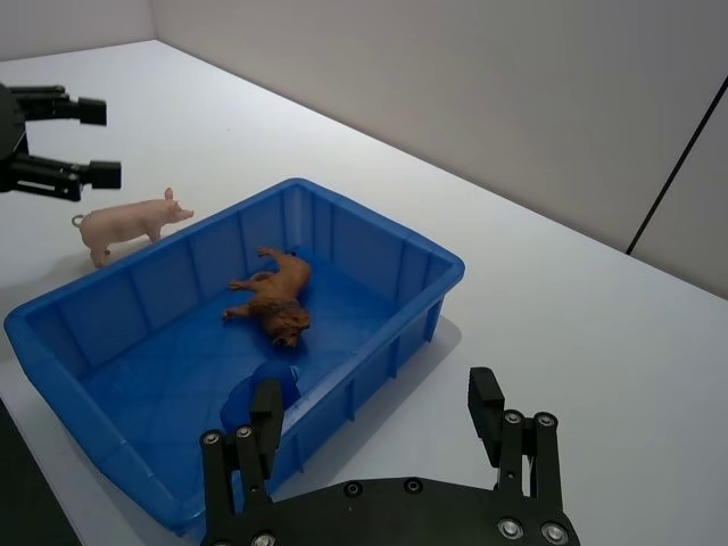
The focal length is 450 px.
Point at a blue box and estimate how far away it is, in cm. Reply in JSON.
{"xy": [127, 349], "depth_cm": 32.2}
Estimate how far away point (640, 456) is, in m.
0.296
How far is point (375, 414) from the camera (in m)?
0.305
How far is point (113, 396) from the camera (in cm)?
29.6
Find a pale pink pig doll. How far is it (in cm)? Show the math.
Pixel: (125, 222)
Edge pixels: (84, 243), (175, 201)
Size in the image = √((175 − 84)² + (243 − 201)²) = 100 px
Real size ≈ 8.1 cm
Depth = focal length × real size ÷ size in the image = 450 × 8.1 ÷ 100 = 36.5 cm
